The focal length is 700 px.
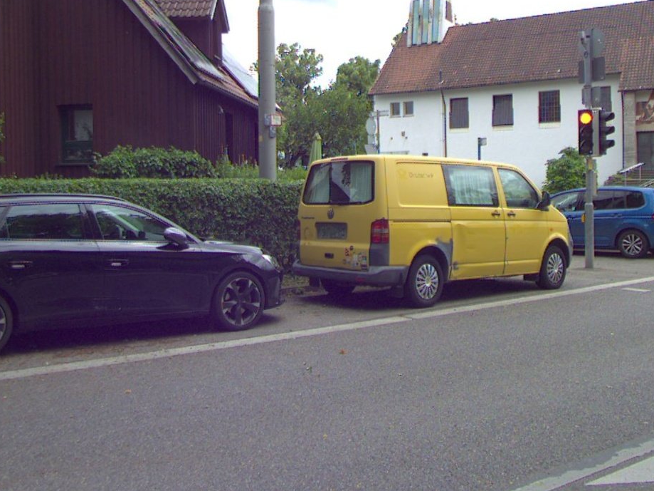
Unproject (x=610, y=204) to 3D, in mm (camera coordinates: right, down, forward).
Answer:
(6570, -954, 16766)

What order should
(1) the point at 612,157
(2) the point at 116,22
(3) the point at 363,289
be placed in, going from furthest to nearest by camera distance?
(1) the point at 612,157 > (2) the point at 116,22 > (3) the point at 363,289

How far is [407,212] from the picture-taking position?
915 cm

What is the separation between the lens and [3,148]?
592 inches

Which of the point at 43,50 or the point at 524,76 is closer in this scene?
the point at 43,50

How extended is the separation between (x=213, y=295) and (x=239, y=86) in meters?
13.9

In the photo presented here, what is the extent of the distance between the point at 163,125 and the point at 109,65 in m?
1.88

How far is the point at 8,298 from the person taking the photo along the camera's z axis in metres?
6.34

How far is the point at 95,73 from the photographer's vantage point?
15.8 metres

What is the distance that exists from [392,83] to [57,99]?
136 ft

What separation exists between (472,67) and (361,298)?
46.1 m

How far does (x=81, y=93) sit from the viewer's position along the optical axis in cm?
1584

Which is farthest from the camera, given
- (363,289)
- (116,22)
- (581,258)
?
(116,22)

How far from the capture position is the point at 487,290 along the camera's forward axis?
34.4 ft

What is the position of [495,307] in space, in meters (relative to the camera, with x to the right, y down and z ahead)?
(2.07, 0.72, 8.91)

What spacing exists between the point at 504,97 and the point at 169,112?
171ft

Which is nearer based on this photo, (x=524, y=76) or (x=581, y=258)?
(x=581, y=258)

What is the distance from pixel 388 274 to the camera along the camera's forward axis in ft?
29.4

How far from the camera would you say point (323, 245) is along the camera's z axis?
370 inches

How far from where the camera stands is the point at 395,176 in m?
9.09

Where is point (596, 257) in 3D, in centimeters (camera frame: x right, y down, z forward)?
(569, 23, 1538)

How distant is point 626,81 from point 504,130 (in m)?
8.95

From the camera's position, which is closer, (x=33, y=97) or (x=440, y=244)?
(x=440, y=244)
